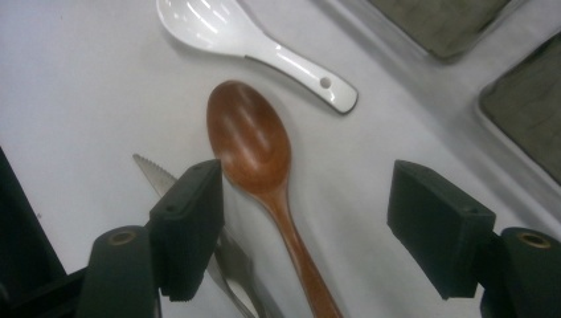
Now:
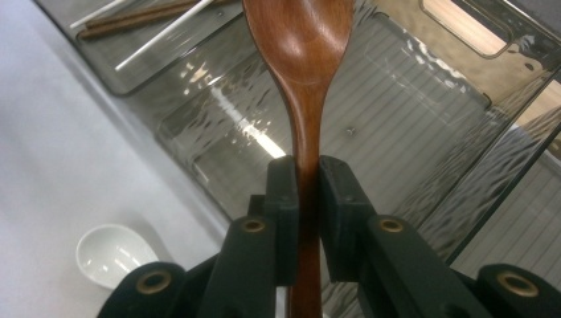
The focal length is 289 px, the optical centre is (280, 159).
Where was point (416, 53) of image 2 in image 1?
out of view
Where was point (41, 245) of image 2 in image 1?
[120, 22]
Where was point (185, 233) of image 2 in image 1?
[279, 0]
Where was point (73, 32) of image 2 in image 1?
out of view
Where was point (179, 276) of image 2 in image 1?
on the gripper
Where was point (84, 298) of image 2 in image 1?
[166, 71]
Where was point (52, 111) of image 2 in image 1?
out of view
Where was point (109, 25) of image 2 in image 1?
out of view
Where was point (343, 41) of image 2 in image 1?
moved
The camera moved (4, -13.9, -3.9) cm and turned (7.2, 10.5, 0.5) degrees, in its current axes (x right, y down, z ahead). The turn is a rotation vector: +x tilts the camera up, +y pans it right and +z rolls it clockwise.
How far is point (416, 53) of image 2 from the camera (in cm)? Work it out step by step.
Match in image 1: out of view, so can't triangulate
Estimated depth ≈ 29.1 cm
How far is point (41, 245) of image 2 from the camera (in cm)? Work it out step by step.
Match in image 1: (120, 22)
Lens distortion: small
Corrected for the turn = (120, 22) rotated by (-7.2, -10.5, -0.5) degrees = (52, 52)
Shift in y = 52 - 245 = -193 px
Pixels from centre = 52 - 159 = -107 px
Depth = (focal length × move down - pixels from centre × move ahead) / shift = (289 × (-13.9) - (-107) × (-3.9)) / (-193) = (-4017.1 - 417.3) / (-193) = -4434.4 / (-193) = 23.0 cm
